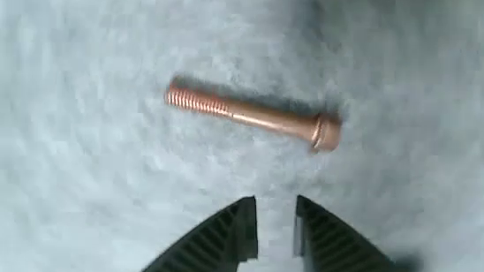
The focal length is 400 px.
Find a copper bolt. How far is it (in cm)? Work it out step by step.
Pixel: (319, 130)
Edges: (165, 101), (339, 136)
Span in the image = sqrt((339 - 165)**2 + (136 - 101)**2) = 177 px
Real span ~ 7.9 cm
Depth = focal length * real span / span in the image = 400 * 7.9 / 177 = 17.9 cm
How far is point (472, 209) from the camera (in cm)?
20.2
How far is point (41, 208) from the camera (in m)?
0.20
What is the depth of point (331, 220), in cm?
11.8
